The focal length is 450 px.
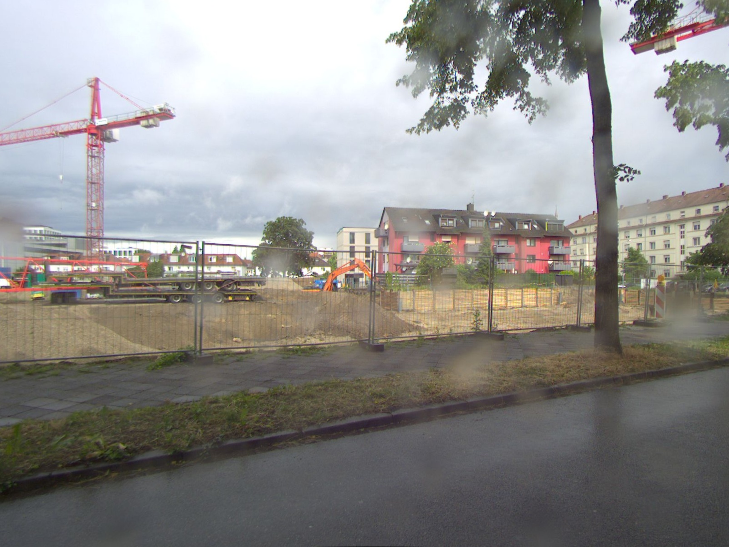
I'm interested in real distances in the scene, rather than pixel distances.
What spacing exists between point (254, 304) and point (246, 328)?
6.91ft

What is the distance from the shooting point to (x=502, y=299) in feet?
194

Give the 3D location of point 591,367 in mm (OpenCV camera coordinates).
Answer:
(3679, 1467, 7179)

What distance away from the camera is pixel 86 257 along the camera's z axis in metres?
31.9

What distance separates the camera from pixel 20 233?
21.1 ft

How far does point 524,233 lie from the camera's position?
78339mm

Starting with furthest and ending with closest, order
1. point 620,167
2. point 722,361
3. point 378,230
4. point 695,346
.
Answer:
point 378,230, point 695,346, point 722,361, point 620,167

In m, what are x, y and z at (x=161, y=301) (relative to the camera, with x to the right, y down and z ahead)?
(-13.59, 1.83, 30.50)

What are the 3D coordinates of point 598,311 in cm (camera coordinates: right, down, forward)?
(420, 65, 795)

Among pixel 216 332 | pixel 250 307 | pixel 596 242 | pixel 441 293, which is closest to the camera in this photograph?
pixel 596 242

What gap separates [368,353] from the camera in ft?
28.5

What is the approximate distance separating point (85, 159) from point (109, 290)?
207 ft

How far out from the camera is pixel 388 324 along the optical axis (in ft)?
110

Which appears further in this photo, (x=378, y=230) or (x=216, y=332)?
(x=378, y=230)

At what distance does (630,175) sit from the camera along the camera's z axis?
305 inches

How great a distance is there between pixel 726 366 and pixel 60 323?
22.0 meters

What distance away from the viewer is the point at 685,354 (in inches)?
333

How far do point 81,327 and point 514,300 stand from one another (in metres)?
52.2

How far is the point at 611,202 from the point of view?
7.94 metres

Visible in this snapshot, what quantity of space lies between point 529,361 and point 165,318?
87.1ft

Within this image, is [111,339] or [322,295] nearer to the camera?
[111,339]

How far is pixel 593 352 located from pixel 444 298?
154ft

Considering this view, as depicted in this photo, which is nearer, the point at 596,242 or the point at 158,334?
the point at 596,242
